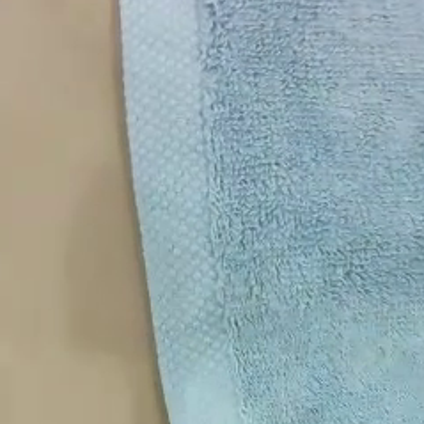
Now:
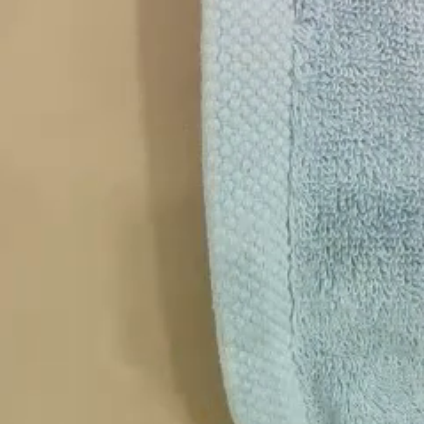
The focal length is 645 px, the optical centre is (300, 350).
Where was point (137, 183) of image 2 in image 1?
[90, 214]
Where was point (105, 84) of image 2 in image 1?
[58, 133]
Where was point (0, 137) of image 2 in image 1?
out of view
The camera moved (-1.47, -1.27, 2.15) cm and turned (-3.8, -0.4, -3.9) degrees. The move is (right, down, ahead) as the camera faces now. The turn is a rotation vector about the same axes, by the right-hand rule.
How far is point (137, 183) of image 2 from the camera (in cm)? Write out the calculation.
Same point in image 1: (90, 214)
Lens distortion: too large to triangulate
Depth ≈ 13.1 cm
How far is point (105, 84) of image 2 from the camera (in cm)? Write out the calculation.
Same point in image 1: (58, 133)
Lens distortion: too large to triangulate
Depth ≈ 12.3 cm
